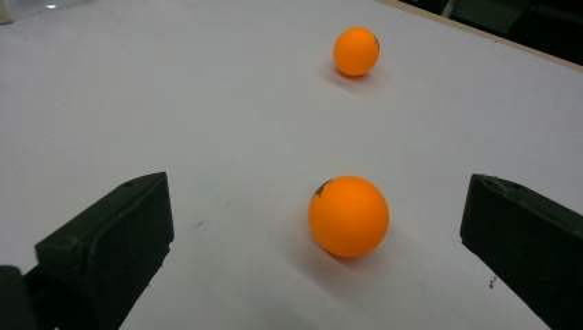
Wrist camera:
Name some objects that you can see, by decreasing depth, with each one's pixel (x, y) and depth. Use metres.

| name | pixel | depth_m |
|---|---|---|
| orange ball | [356, 51] | 0.247 |
| orange ball | [348, 216] | 0.135 |

